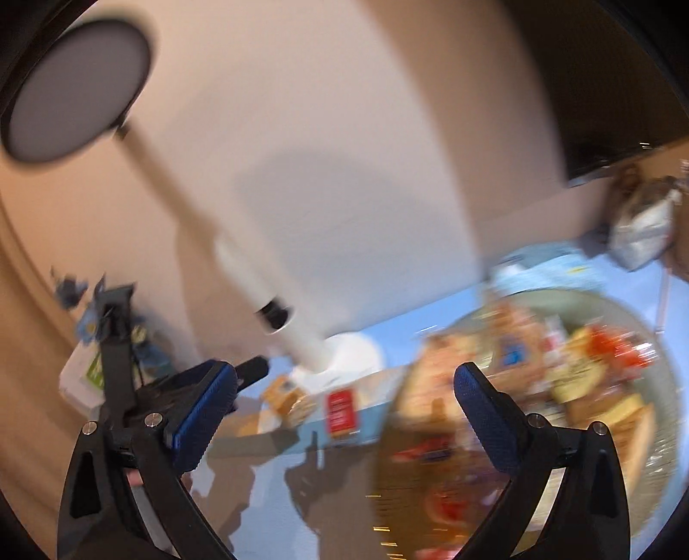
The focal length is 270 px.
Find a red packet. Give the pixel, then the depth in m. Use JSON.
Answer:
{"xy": [342, 409], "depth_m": 0.269}

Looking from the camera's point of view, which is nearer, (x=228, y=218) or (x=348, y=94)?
(x=348, y=94)

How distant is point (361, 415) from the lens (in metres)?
0.26

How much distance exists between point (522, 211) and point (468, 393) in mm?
288

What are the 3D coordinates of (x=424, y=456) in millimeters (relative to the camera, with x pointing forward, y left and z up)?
(163, -61, -127)

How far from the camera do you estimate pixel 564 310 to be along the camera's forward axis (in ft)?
0.60

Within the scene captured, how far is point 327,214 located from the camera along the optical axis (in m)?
0.30

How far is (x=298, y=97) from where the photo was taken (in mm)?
218

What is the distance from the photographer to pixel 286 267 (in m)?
0.35

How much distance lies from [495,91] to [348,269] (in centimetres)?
28.5

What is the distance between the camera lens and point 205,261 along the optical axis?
345 millimetres

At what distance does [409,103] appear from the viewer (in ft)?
0.71

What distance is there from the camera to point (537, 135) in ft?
0.69

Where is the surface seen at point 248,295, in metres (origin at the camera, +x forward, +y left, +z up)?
(0.294, 0.110, -0.010)

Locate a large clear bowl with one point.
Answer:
(662, 381)

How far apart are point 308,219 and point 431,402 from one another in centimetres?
23.5

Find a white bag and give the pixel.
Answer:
(642, 233)

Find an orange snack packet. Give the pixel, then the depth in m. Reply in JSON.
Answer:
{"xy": [289, 399], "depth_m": 0.303}

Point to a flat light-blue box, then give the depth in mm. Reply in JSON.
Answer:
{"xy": [373, 416], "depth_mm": 258}

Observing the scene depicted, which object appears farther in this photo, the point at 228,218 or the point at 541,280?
the point at 228,218

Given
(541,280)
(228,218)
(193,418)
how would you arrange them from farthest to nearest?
(228,218) → (541,280) → (193,418)
